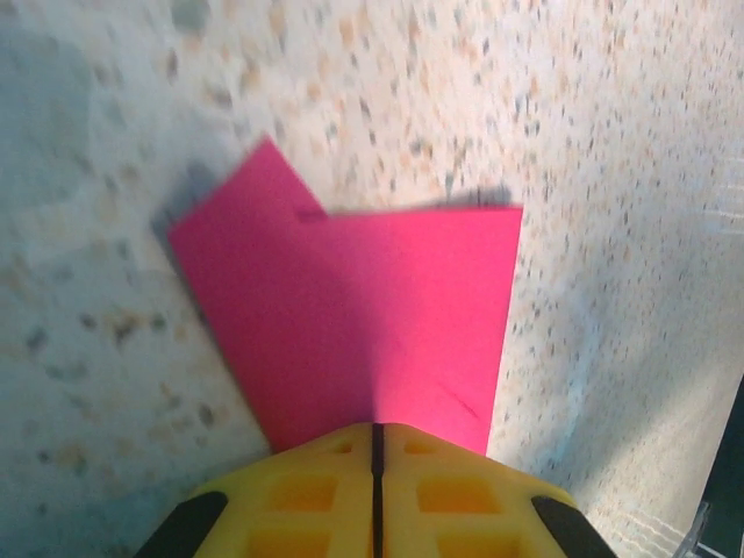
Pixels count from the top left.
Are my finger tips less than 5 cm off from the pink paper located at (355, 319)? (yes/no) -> yes
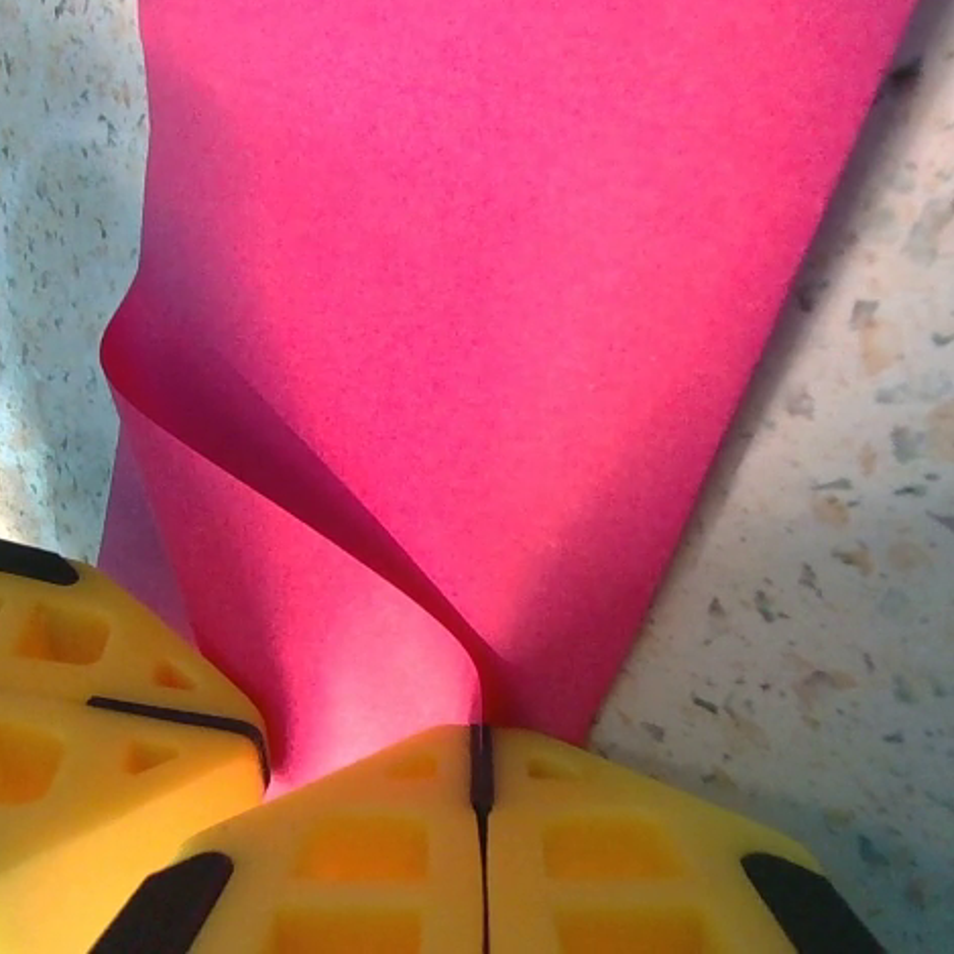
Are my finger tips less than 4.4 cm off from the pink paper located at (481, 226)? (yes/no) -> no
